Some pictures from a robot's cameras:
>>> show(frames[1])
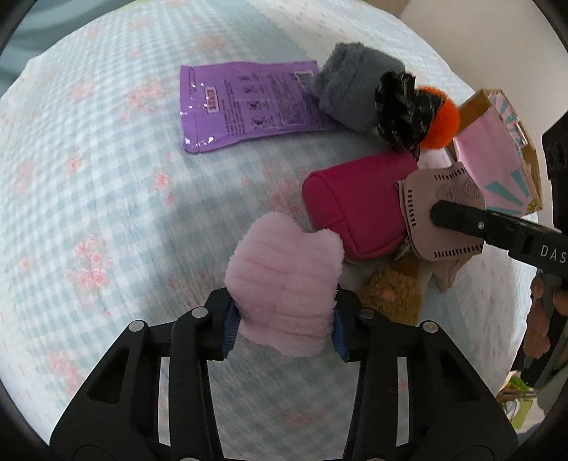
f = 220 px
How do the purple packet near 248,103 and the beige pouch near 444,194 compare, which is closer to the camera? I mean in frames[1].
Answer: the beige pouch
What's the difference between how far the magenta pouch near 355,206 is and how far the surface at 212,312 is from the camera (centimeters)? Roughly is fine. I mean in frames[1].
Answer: 5 cm
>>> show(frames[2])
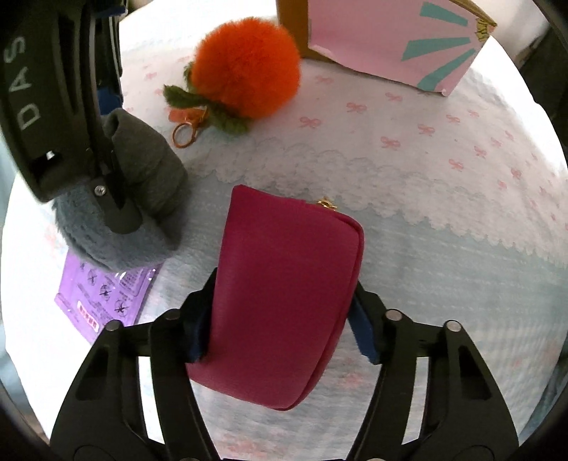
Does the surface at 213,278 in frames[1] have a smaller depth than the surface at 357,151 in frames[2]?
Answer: yes
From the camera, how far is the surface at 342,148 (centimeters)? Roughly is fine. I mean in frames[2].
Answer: 15 cm
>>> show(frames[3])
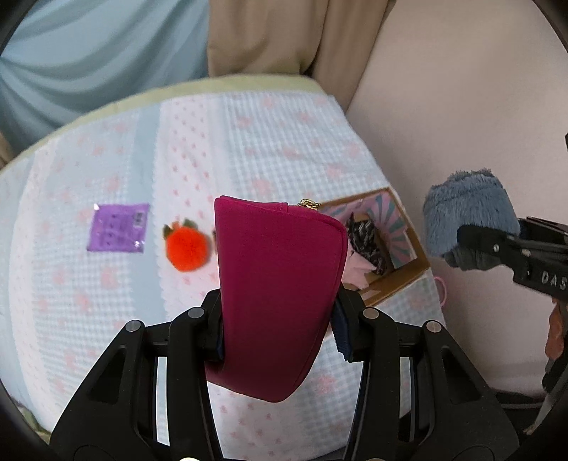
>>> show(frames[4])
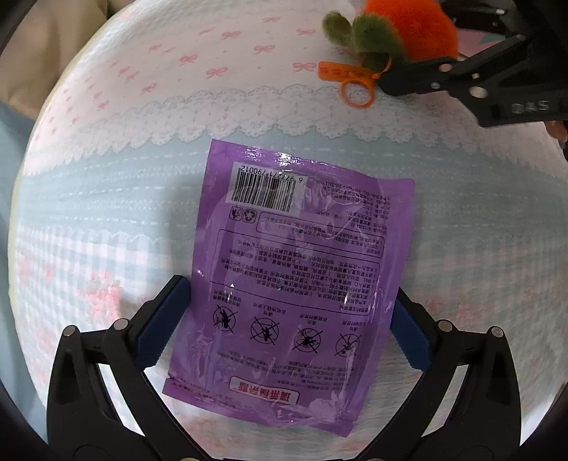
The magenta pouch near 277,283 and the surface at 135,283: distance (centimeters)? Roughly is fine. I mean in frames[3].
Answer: 35 cm
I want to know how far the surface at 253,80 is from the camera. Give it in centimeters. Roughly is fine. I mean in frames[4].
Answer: 12 cm
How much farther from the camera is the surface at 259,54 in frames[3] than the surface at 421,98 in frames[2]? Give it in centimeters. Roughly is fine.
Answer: 41 cm
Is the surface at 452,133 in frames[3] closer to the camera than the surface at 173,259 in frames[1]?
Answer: no
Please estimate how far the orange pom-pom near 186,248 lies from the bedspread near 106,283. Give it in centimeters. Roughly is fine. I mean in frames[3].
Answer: 19 cm
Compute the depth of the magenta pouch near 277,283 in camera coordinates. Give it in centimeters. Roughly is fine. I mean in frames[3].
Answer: 8 cm
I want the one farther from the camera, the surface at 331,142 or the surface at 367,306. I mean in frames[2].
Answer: the surface at 331,142
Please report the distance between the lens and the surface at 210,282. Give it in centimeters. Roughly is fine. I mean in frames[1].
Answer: 12 cm
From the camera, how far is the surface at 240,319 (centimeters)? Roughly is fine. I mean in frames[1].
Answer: 10 cm
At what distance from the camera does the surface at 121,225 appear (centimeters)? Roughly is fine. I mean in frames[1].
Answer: 11 cm
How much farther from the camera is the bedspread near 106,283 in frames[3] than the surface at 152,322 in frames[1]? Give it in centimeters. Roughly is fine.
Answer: 18 cm
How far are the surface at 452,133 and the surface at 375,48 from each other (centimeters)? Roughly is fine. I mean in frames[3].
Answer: 41 cm
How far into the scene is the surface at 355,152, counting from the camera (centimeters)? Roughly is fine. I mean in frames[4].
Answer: 11 cm
